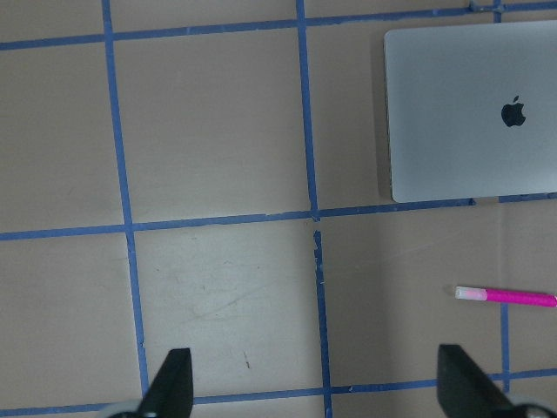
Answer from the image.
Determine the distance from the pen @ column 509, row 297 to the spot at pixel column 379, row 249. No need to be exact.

That's roughly 0.18 meters.

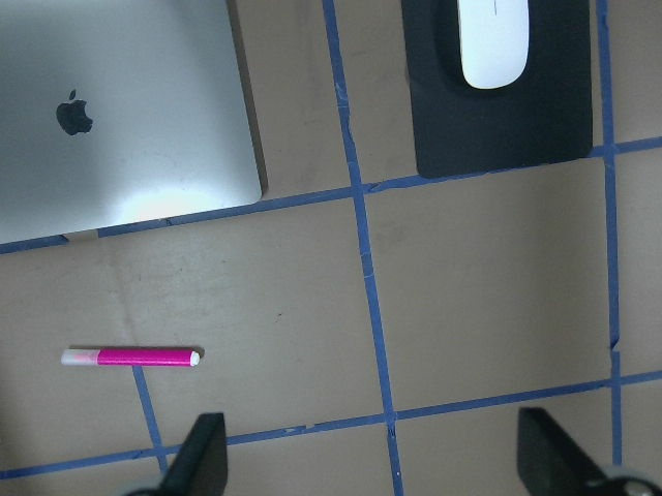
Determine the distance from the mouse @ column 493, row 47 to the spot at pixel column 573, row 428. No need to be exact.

That's roughly 0.40 meters.

